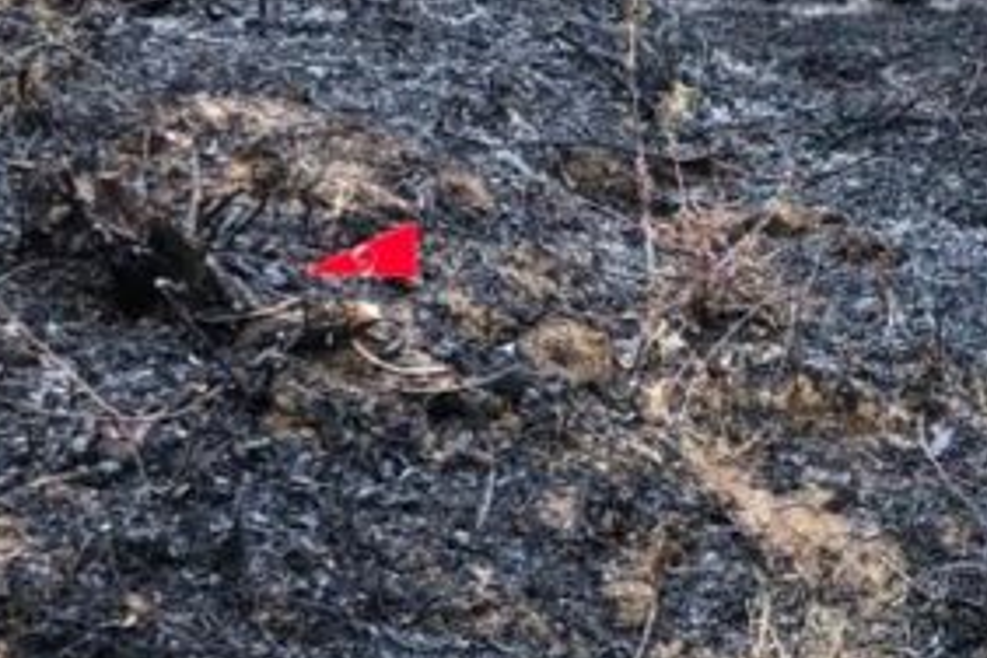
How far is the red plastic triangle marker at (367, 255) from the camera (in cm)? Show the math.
Opposite edges: (312, 263), (422, 270)
True size across the line of sight ≈ 17.2 cm
Size in the image = √((422 - 312)² + (270 - 263)²) = 110 px
Focal length ≈ 2100 px
Distance from the camera = focal length · true size / size in the image = 2100 · 17.2 / 110 = 328.4 cm
